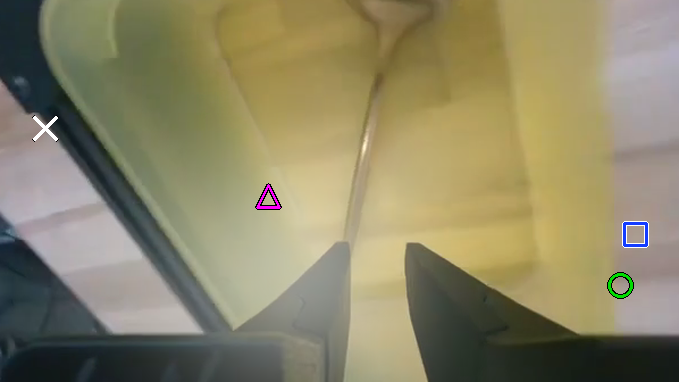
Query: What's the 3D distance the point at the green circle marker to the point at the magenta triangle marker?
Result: Around 17.5cm, point to point.
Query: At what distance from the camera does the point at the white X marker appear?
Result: It's about 19.8cm away.
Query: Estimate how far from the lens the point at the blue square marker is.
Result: The point at the blue square marker sits about 15.7cm away.
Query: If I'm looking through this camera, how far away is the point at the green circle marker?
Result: 17.2cm from the camera.
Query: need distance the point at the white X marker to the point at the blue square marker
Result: 29.5cm
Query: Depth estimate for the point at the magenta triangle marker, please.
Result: Approximately 18.3cm.
